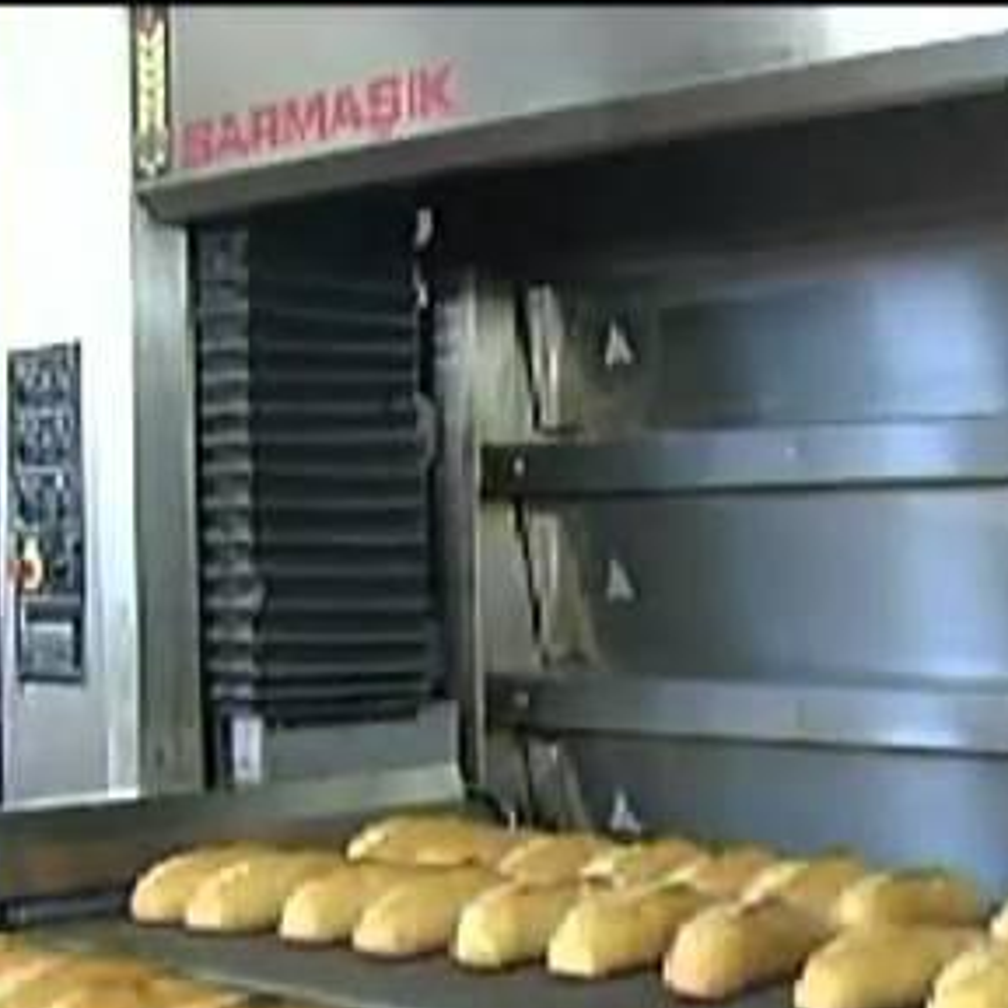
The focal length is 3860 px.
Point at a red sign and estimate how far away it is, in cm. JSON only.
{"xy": [323, 117], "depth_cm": 489.1}
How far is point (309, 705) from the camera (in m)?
6.224
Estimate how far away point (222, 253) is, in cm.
605.9
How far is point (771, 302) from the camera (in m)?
6.300
